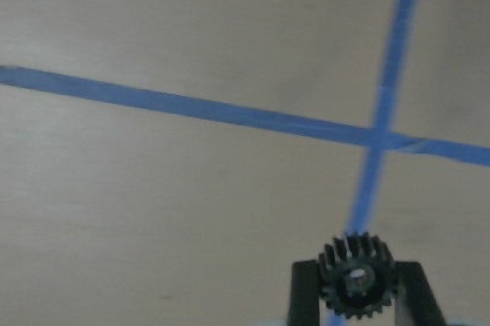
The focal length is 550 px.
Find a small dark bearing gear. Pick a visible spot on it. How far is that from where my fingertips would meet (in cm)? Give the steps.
Where the fingertips would meet: pixel (356, 296), depth ≈ 16.0 cm
Small dark bearing gear: pixel (356, 264), depth ≈ 14.4 cm
Forward = object depth − fingertip depth = 14.4 − 16.0 = -1.6 cm
Right of the fingertips ≈ -0.1 cm
Down from the fingertips ≈ -1.4 cm
Total distance = √(forward² + right² + down²) = √((-1.6)² + (-0.1)² + (-1.4)²) = 2.1 cm
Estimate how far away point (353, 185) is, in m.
0.281
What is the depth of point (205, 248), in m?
0.286
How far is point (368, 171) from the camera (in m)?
0.280
